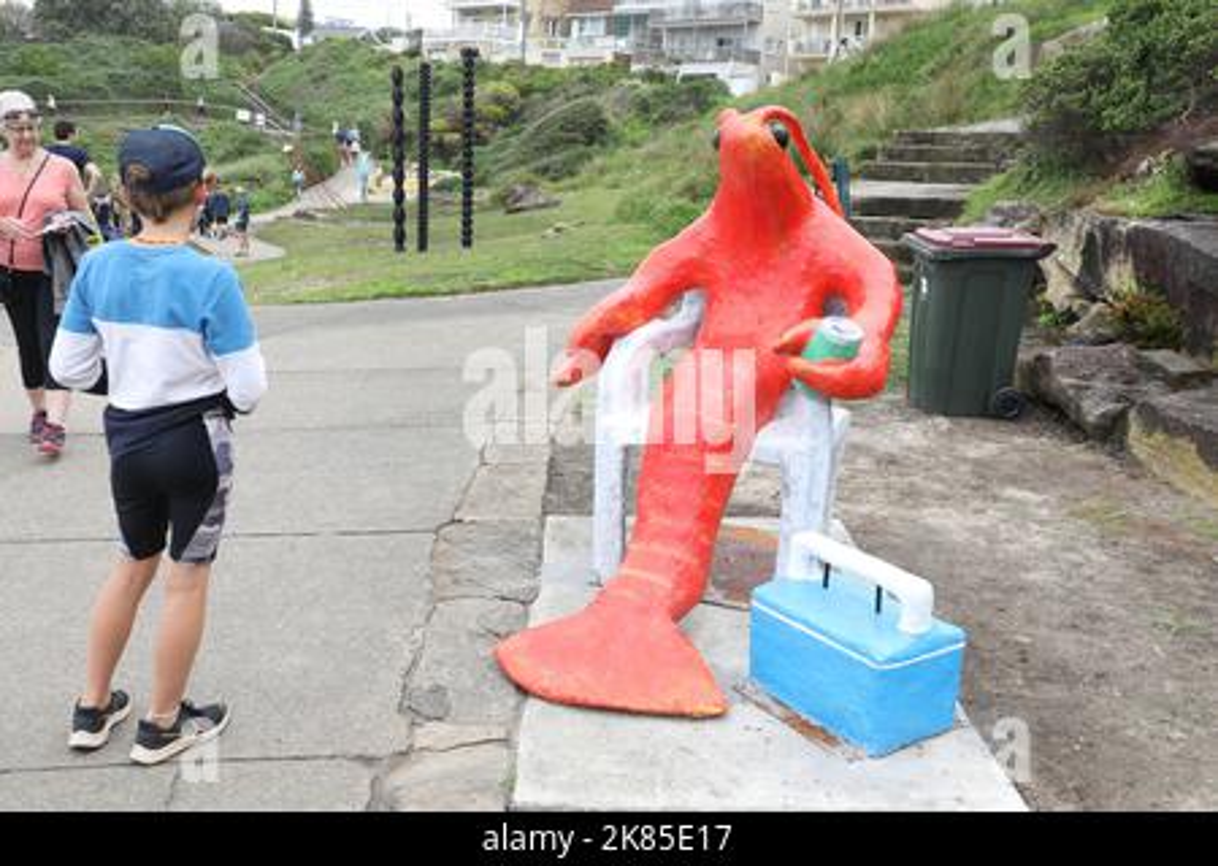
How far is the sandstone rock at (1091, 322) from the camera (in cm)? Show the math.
Edge pixels: (1066, 329), (1118, 329)
Actual size ≈ 31.2 cm
Size in the image = 1118 − 1066 = 52 px
Focal length ≈ 1190 px
Distance = focal length × actual size / size in the image = 1190 × 31.2 / 52 = 714.0 cm
